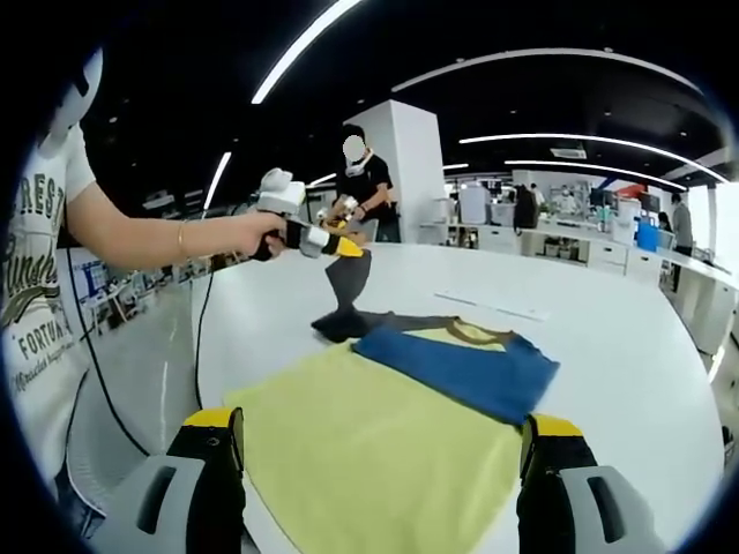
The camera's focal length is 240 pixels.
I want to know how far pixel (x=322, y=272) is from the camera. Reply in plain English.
From the look of it, pixel (x=322, y=272) is 37.5 inches from the camera.
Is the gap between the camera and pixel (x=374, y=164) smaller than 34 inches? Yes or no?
No
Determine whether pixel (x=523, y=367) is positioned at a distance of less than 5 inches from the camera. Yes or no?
No
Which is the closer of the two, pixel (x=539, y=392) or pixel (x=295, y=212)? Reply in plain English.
Between pixel (x=539, y=392) and pixel (x=295, y=212), the lens is nearest to pixel (x=539, y=392).
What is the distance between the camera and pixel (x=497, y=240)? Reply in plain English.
From where the picture was taken, pixel (x=497, y=240) is about 83.9 inches away.
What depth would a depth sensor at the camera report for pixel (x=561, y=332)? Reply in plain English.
The camera sees pixel (x=561, y=332) at a depth of 14.4 inches.
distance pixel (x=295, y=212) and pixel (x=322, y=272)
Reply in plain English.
The Euclidean distance from pixel (x=295, y=212) to pixel (x=322, y=272) measures 25.2 inches.
